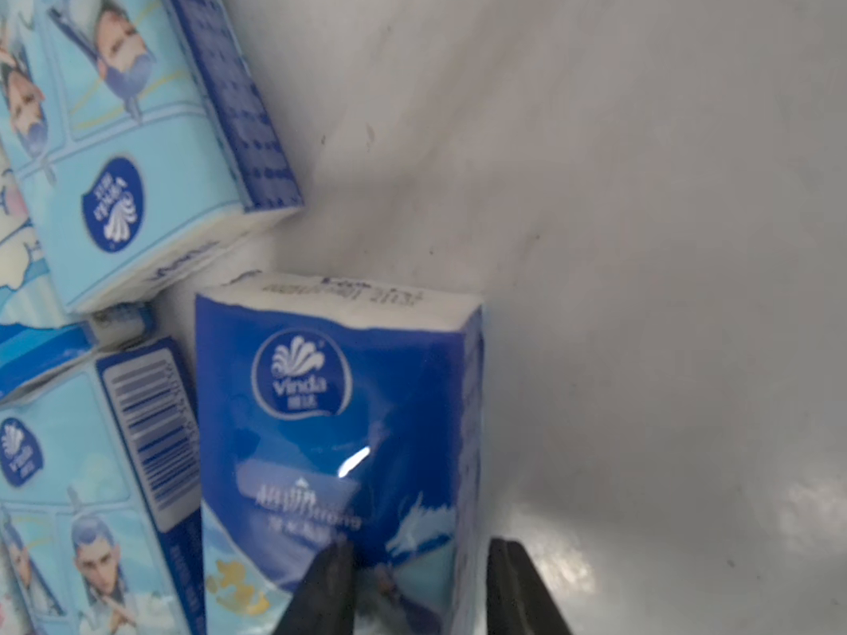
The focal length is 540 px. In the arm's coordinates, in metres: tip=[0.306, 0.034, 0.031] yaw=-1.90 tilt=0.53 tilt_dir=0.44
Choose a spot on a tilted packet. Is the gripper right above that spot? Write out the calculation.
Tilted packet: pixel (339, 420)
Going straight down, the gripper lands at: (422, 572)
Error right in the picture ≈ -0.007 m
Error up in the picture ≈ 0.030 m
Picture right, in the arm's axes = (cos(yaw), sin(yaw)) = (cos(-1.90), sin(-1.90)) = (-0.323, -0.946)
Picture up, in the arm's axes = (-sin(yaw), cos(yaw)) = (0.946, -0.323)
Move = error right · picture right + error up · picture up = -0.007 · (-0.323, -0.946) + 0.030 · (0.946, -0.323) = (0.031, -0.003) m
Goal = tip + move = (0.306, 0.034) + (0.031, -0.003) = (0.337, 0.031) m
Distance to move = √(0.031² + (-0.003)²) = 0.031 m
Lined up (within 0.02 m)? 0.031 ≥ 0.02, so no
